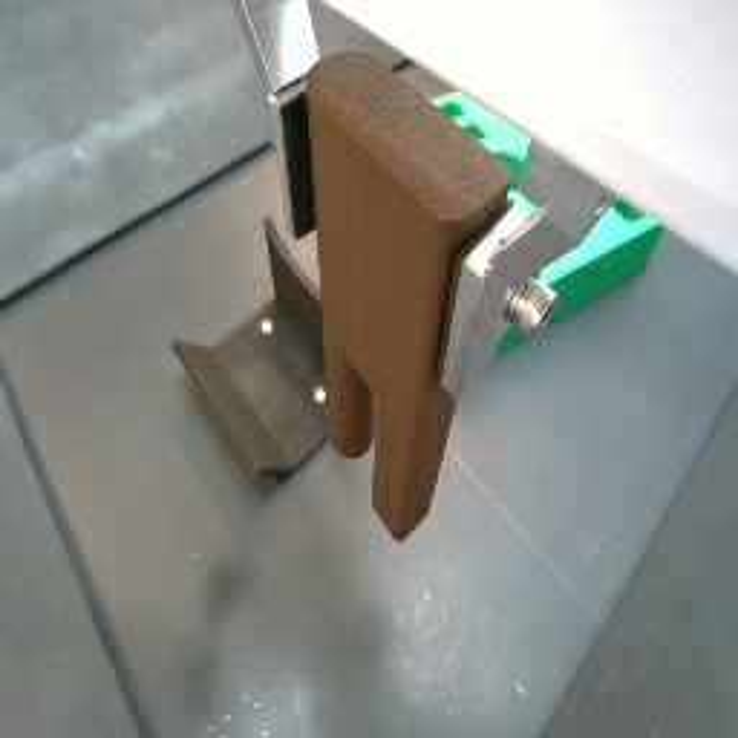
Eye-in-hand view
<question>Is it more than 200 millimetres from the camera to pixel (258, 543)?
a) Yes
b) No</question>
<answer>a</answer>
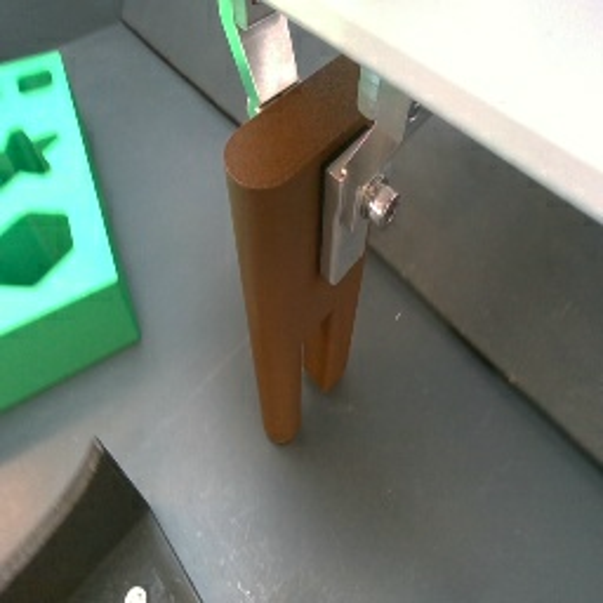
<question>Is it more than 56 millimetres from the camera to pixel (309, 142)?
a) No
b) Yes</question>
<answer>b</answer>
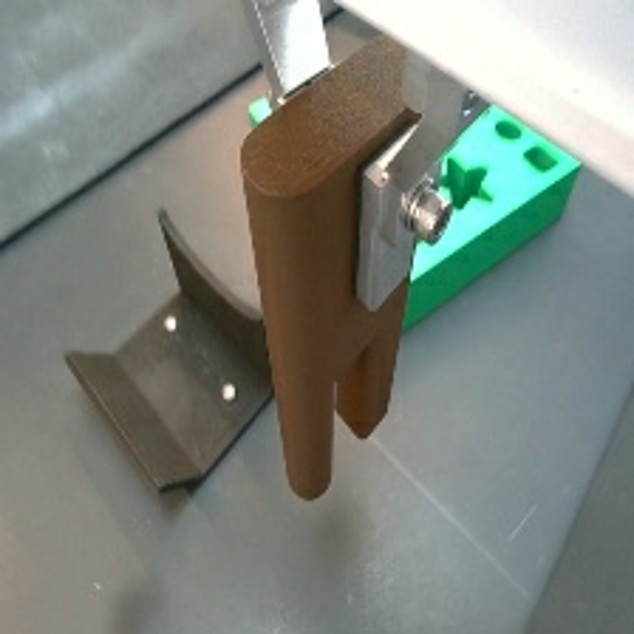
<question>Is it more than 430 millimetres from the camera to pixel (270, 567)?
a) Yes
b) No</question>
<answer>b</answer>
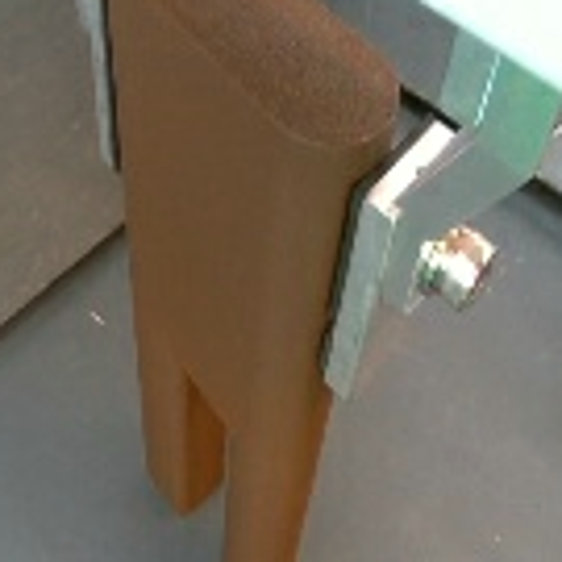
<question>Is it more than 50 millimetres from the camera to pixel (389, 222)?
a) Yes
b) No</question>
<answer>a</answer>
